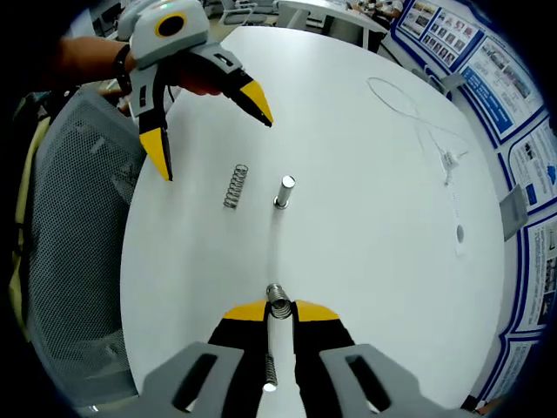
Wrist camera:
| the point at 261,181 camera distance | 0.221 metres |
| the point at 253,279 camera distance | 0.190 metres |
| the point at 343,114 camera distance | 0.275 metres |
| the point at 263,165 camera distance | 0.227 metres |
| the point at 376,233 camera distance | 0.223 metres |
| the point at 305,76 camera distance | 0.297 metres |
